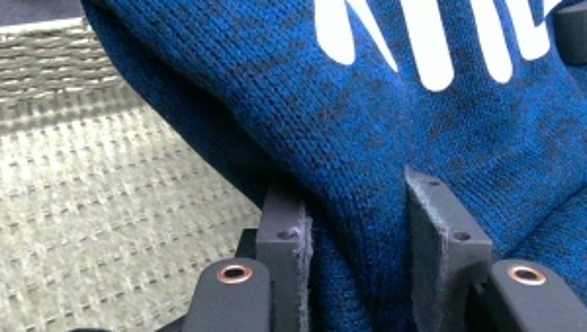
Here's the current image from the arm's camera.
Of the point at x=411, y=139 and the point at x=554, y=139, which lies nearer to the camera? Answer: point at x=411, y=139
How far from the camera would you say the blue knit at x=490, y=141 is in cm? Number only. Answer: 13.4
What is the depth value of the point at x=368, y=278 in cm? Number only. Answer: 9.0
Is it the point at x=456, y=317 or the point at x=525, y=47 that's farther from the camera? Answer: point at x=525, y=47
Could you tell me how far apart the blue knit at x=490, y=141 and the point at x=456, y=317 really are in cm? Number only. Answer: 7.8
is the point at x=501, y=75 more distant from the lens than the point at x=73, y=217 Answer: No
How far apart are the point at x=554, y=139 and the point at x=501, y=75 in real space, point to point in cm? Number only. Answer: 3.4
